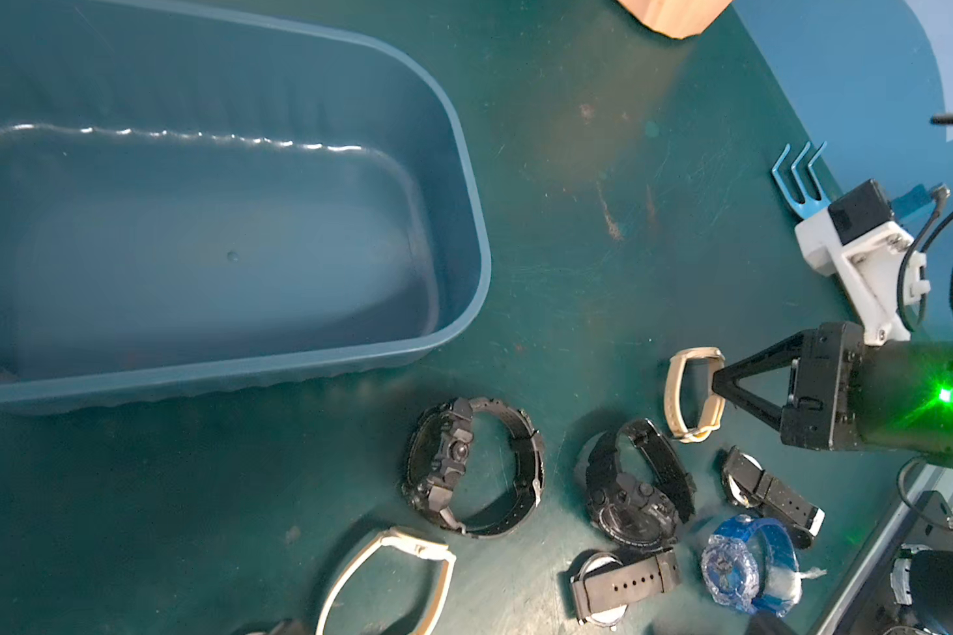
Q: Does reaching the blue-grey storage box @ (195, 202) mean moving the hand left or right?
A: left
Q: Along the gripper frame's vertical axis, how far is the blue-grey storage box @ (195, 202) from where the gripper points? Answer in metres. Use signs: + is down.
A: -0.056
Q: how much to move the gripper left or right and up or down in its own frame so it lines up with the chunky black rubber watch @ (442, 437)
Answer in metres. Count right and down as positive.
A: (-0.040, 0.039)
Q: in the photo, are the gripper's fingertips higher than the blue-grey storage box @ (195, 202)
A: no
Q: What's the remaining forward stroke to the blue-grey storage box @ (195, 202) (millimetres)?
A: 182
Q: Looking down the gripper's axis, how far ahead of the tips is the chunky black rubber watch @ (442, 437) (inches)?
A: 4.5
